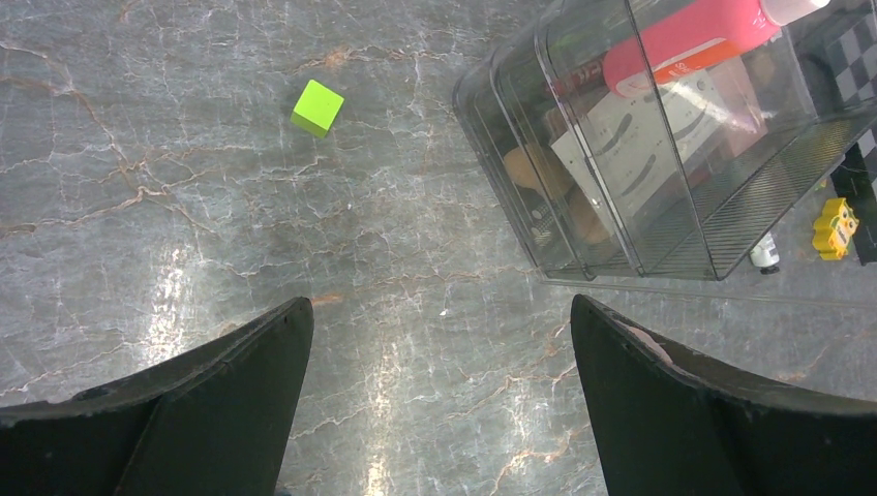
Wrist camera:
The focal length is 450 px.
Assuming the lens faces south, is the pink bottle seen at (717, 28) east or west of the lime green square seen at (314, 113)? west
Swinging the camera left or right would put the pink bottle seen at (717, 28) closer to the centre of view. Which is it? right
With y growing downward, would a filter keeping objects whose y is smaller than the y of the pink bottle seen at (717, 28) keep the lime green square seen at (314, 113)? no
